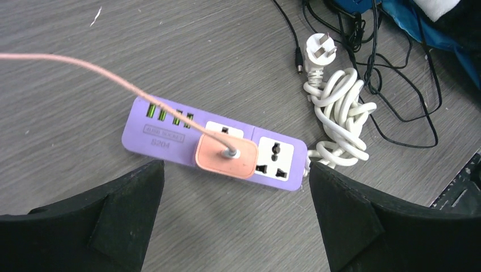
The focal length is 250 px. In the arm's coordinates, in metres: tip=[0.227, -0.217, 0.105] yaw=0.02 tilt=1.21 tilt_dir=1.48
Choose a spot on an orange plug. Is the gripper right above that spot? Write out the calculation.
Orange plug: pixel (237, 167)
Spot straight below the gripper: (230, 171)
Error right in the picture ≈ 0.005 m
Error up in the picture ≈ 0.003 m
Picture right, in the arm's axes = (cos(yaw), sin(yaw)) = (cos(0.02), sin(0.02)) = (1.000, 0.020)
Picture up, in the arm's axes = (-sin(yaw), cos(yaw)) = (-0.020, 1.000)
Move = error right · picture right + error up · picture up = 0.005 · (1.000, 0.020) + 0.003 · (-0.020, 1.000) = (0.005, 0.003) m
Goal = tip + move = (0.227, -0.217) + (0.005, 0.003) = (0.232, -0.214) m
Distance to move = √(0.005² + 0.003²) = 0.006 m
Lined up (within 0.02 m)? 0.006 < 0.02, so yes
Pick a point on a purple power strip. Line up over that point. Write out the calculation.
Purple power strip: pixel (157, 137)
Spot straight below the gripper: (230, 171)
Error right in the picture ≈ -0.051 m
Error up in the picture ≈ 0.034 m
Picture right, in the arm's axes = (cos(yaw), sin(yaw)) = (cos(0.02), sin(0.02)) = (1.000, 0.020)
Picture up, in the arm's axes = (-sin(yaw), cos(yaw)) = (-0.020, 1.000)
Move = error right · picture right + error up · picture up = -0.051 · (1.000, 0.020) + 0.034 · (-0.020, 1.000) = (-0.052, 0.033) m
Goal = tip + move = (0.227, -0.217) + (-0.052, 0.033) = (0.175, -0.184) m
Distance to move = √((-0.052)² + 0.033²) = 0.062 m
Lined up already (within 0.02 m)? 0.062 ≥ 0.02, so no
